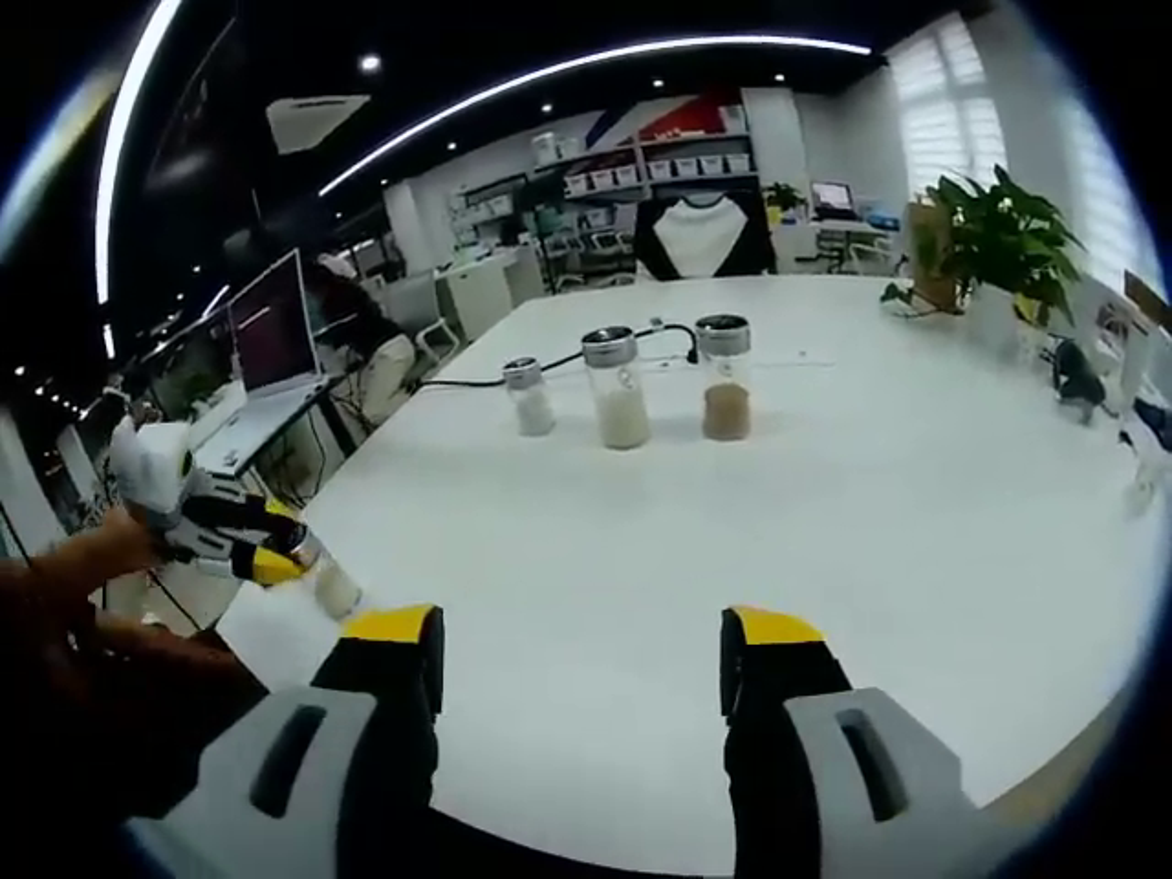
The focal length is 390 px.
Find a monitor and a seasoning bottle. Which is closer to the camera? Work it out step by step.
Monitor: pixel (266, 312), depth ≈ 54.0 cm
Seasoning bottle: pixel (612, 347), depth ≈ 36.8 cm
Depths: 36.8 < 54.0
Closer to the camera: seasoning bottle
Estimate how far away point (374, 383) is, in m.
1.92
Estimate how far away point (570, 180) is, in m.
4.33
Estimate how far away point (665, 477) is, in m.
0.37
